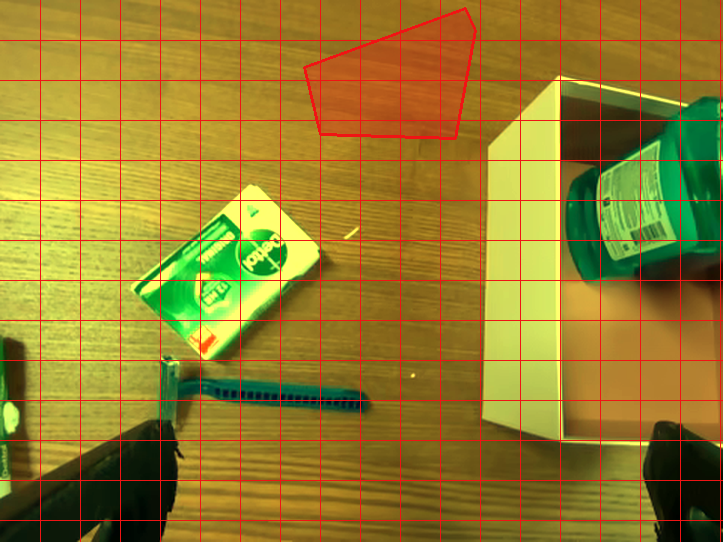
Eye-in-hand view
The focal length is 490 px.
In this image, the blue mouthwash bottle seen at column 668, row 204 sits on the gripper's right.
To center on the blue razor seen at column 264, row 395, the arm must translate left.
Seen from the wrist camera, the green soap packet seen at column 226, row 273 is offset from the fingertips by 100 mm left.
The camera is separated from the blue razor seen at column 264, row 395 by 279 mm.
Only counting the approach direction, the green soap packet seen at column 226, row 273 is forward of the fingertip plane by 166 mm.
